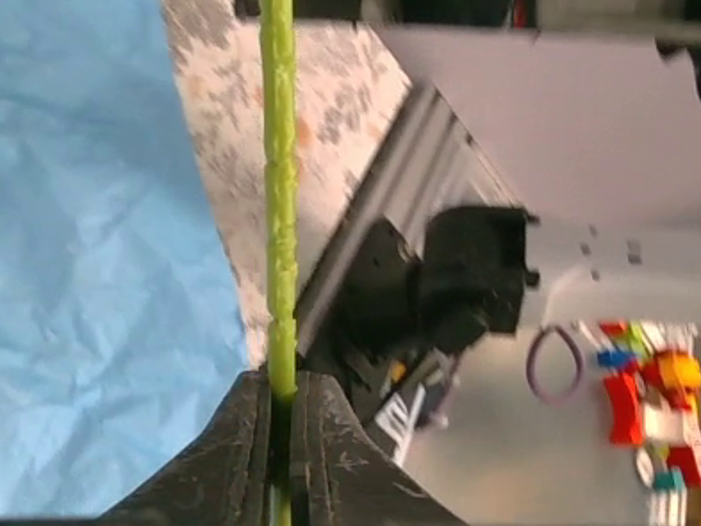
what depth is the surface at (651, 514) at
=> About 34 in
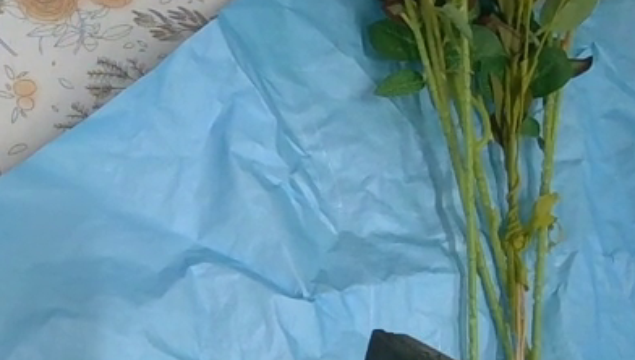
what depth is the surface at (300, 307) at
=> About 15 in
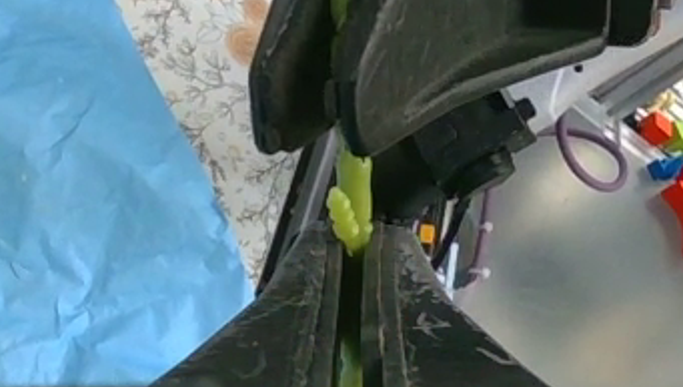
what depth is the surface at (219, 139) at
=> About 22 in
